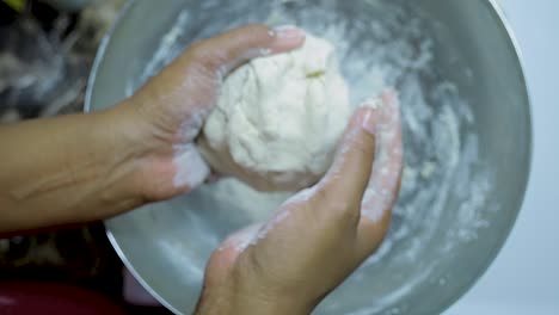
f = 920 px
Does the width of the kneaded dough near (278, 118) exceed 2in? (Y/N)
Y
